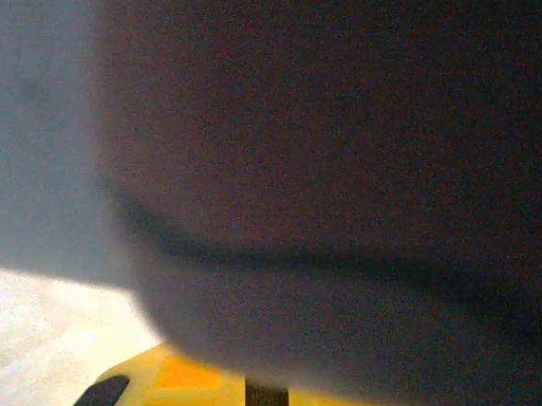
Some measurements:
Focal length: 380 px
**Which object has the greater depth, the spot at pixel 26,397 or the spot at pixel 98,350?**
the spot at pixel 98,350

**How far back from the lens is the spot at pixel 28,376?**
approx. 7.8 cm

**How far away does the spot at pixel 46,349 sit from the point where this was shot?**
approx. 8.2 cm

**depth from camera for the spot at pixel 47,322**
approx. 8.2 cm

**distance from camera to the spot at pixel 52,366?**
approx. 8.4 cm

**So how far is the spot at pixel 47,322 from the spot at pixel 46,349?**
approx. 0.6 cm

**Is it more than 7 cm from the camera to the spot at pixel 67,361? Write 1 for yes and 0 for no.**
1

